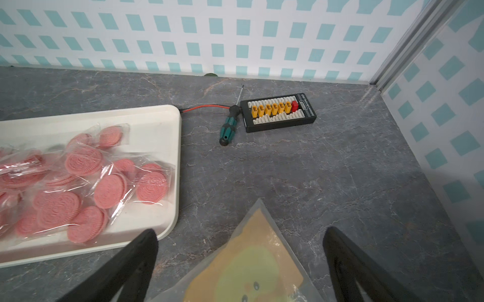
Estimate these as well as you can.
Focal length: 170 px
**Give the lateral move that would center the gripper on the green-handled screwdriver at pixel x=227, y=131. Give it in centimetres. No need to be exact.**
Left by 2 cm.

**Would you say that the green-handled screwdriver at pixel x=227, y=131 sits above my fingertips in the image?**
Yes.

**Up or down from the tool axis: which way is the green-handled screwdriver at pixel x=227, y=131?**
Down.

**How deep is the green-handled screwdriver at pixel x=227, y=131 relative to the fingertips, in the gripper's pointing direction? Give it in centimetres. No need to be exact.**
Approx. 23 cm.

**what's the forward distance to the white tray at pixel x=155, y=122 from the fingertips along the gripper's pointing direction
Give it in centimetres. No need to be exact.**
Approx. 26 cm.

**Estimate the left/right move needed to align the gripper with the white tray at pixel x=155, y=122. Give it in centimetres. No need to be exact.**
Left by 17 cm.

